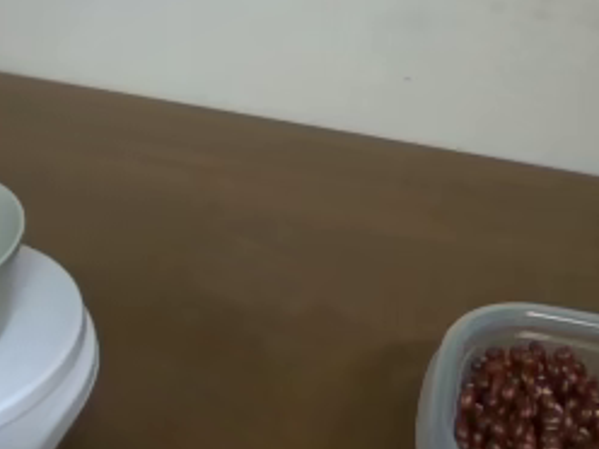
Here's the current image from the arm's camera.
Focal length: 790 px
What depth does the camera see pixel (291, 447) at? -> 34.2 cm.
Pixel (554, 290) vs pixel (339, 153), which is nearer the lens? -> Pixel (554, 290).
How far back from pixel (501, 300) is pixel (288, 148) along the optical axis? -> 15.5 cm.
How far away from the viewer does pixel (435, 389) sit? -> 26.6 cm.
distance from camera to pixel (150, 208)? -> 51.1 cm.
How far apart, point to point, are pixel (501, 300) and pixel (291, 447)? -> 16.8 cm.
